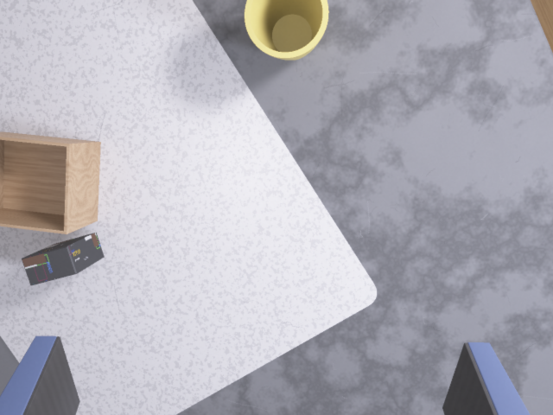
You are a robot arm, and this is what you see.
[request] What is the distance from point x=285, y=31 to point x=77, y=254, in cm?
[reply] Approximately 22.8 cm.
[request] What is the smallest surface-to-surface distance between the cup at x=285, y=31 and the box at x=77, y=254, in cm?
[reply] Approximately 19.7 cm.
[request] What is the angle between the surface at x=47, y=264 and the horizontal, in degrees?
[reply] Approximately 0°.
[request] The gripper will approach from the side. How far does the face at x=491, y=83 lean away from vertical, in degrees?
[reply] Approximately 90°.
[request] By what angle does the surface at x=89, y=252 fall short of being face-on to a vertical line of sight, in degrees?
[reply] Approximately 90°.
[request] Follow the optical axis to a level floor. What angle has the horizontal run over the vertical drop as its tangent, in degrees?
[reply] Approximately 10°.
